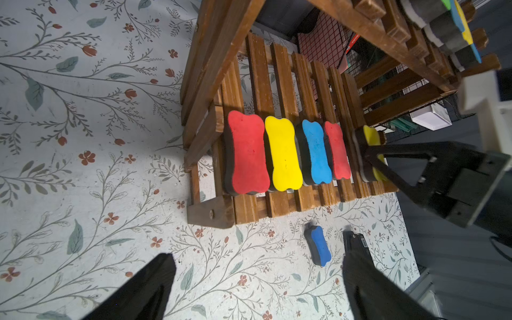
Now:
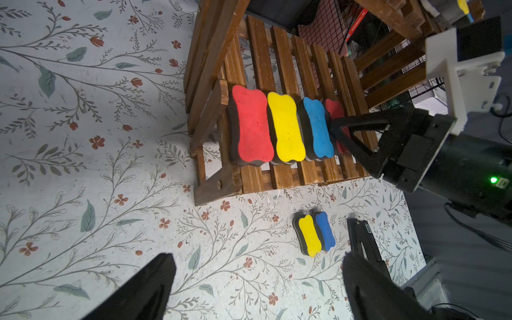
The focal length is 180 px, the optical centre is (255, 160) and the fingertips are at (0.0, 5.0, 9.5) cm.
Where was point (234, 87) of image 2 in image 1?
[230, 112]
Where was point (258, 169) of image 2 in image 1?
[252, 197]
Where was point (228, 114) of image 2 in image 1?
[223, 141]
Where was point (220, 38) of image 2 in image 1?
[217, 63]
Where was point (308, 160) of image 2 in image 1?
[305, 185]
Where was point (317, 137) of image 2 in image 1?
[315, 163]
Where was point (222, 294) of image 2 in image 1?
[215, 315]
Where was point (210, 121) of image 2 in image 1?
[205, 143]
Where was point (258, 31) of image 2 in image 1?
[257, 49]
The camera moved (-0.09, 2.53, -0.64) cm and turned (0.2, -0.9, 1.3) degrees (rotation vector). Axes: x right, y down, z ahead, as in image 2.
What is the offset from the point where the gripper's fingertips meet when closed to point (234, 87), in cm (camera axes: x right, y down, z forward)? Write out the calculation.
Match in image 1: (230, 112)
Lens distortion: small
Corrected for the turn = (230, 112) rotated by (-0.2, 0.9, -1.3) degrees = (232, 113)
Parallax in y = 113 - 87 = 26 px
Pixels from centre = 113 - 160 = -47 px
Depth = (focal length * move down - pixels from centre * move ahead) / parallax = (180 * 2.53 - (-47) * (-0.64)) / 26 = (455.4 - 30.08) / 26 = 425.32 / 26 = 16.4 cm
Right of the camera ≈ -1.9 cm
Down from the camera ≈ -6.2 cm
Offset = (right, down, depth) - fingertips = (-1.9, -6.2, 16.4) - (0.0, 5.0, 9.5) = (-1.9, -11.2, 6.9) cm
Between the fingers? no
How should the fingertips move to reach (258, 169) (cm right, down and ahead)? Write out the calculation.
Match in image 1: (252, 197)
Lens distortion: small, but non-square pixels can throw off triangulation
Estimated depth ≈ 17.6 cm
Right of the camera = (x - centre x) * depth / focal length = (258 - 255) * 17.6 / 180 = 0.3 cm
Down from the camera = (y - centre y) * depth / focal length = (169 - 160) * 17.6 / 180 = 0.9 cm
Offset = (right, down, depth) - fingertips = (0.3, 0.9, 17.6) - (0.0, 5.0, 9.5) = (0.3, -4.1, 8.1) cm
Between the fingers? no
